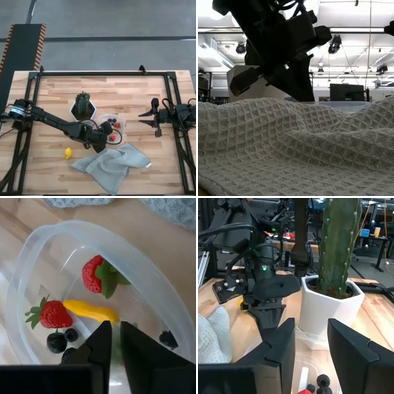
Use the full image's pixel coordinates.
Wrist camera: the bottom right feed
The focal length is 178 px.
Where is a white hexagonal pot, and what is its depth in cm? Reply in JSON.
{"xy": [332, 307], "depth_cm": 35.4}
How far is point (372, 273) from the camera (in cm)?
413.2
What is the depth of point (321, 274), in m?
0.386
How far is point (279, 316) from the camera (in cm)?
30.2
